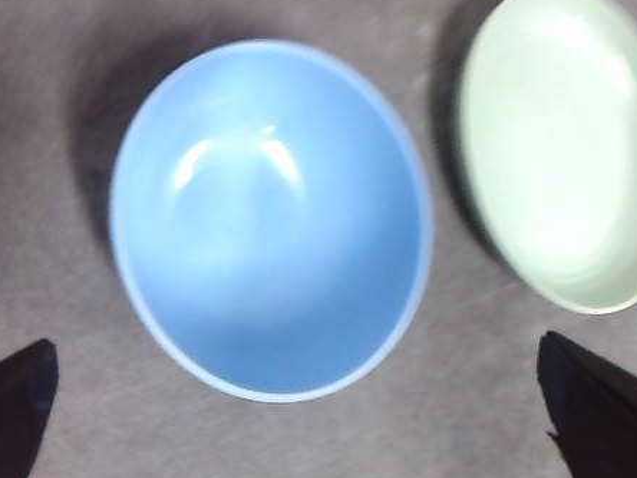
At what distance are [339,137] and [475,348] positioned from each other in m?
0.151

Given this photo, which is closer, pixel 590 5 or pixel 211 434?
pixel 211 434

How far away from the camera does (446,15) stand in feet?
1.229

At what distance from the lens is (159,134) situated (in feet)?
0.826

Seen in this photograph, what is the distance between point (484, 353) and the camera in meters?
0.372

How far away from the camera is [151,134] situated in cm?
24.3

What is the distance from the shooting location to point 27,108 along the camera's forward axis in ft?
0.826

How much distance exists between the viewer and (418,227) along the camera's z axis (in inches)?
11.29

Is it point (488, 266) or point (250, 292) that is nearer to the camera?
point (250, 292)

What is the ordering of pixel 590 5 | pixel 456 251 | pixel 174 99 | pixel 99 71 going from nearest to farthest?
1. pixel 174 99
2. pixel 99 71
3. pixel 456 251
4. pixel 590 5

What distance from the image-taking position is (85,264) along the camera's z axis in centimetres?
26.2

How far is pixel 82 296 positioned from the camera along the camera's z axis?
0.260m

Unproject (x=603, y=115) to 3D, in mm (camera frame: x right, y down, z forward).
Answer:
(186, -81, 430)

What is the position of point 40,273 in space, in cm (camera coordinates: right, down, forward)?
(-10.8, 1.3, 25.2)

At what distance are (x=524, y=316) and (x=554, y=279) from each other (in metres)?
0.030

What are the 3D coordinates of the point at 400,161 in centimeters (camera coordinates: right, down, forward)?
(3.6, -3.4, 28.7)

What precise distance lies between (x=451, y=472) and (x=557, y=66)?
25.1cm

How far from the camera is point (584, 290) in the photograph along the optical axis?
0.408 metres

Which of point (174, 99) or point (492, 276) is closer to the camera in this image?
point (174, 99)

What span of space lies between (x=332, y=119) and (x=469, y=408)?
0.589 feet

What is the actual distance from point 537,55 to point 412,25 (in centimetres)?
9.2

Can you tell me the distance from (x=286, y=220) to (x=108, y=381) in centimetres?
10.4

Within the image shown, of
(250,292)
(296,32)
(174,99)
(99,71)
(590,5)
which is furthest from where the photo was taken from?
(590,5)
